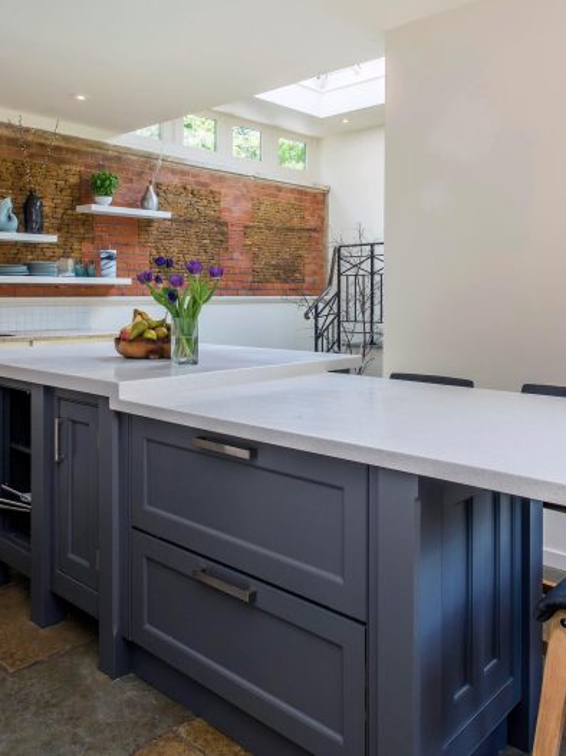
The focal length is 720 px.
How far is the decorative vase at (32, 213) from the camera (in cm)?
560.9
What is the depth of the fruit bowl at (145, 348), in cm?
292.4
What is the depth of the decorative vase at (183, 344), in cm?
271.9
